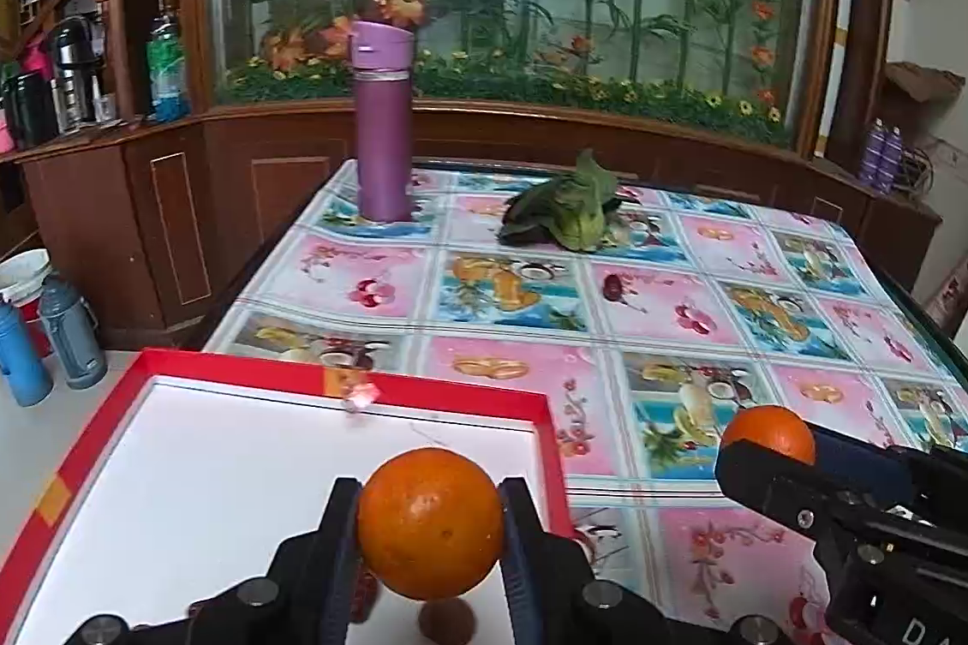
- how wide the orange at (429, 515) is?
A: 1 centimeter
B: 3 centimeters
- B
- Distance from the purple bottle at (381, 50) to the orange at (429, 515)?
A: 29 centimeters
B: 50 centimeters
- B
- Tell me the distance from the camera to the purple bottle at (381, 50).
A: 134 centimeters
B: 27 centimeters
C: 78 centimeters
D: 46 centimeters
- D
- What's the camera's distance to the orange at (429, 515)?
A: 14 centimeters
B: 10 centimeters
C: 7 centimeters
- B
